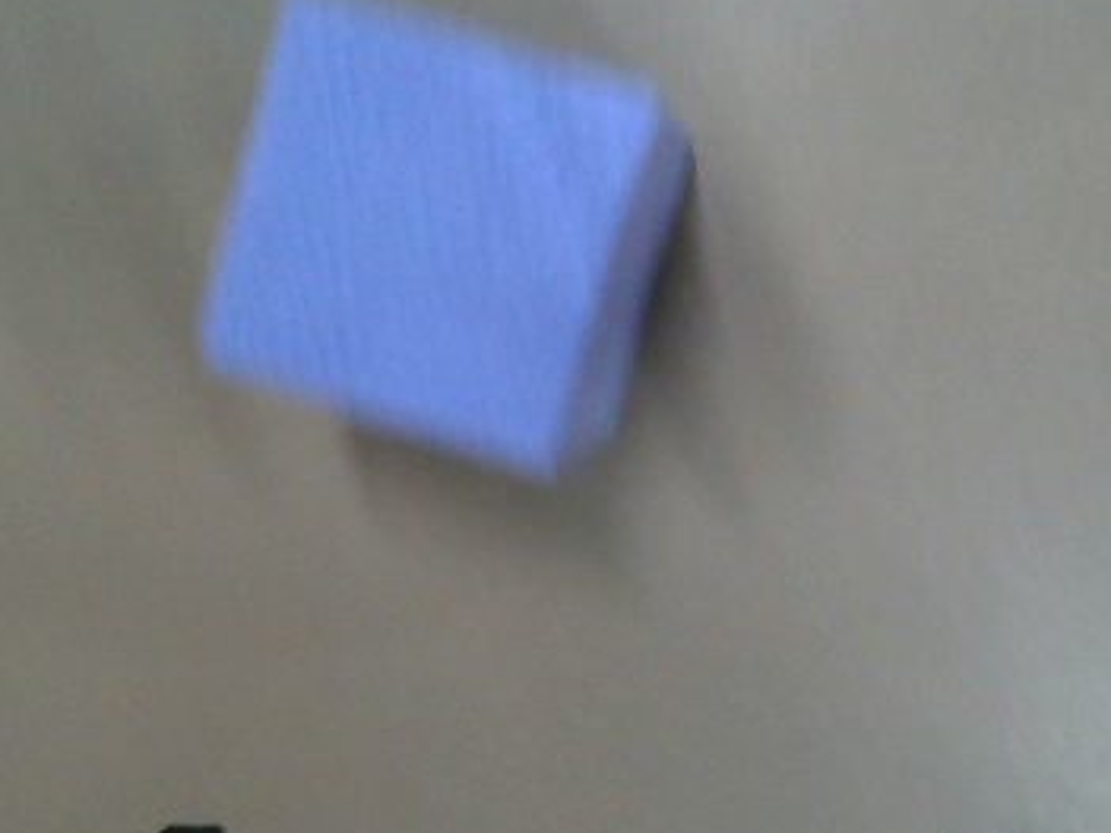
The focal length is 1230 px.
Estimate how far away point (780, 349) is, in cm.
24.5
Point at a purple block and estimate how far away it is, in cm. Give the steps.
Position in the image: (457, 194)
Opposite edges: (383, 429), (502, 39)
Size in pixels = √((502 - 383)² + (429 - 39)²) = 408 px
True size ≈ 6.2 cm
Depth = focal length · true size / size in pixels = 1230 · 6.2 / 408 = 18.7 cm
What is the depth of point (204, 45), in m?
0.248
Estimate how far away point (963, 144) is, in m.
0.237
